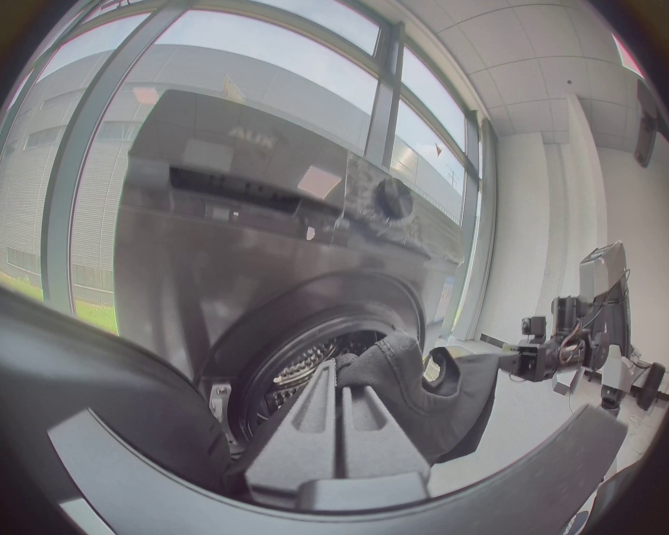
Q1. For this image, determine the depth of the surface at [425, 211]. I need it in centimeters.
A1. 29.1 cm

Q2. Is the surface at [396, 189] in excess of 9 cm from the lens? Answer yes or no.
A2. Yes

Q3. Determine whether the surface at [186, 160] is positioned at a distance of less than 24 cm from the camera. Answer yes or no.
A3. Yes

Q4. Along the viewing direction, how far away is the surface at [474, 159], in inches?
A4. 63.7 in

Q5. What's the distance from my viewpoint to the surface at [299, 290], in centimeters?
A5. 19.6 cm

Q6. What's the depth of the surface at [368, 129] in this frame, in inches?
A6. 37.1 in

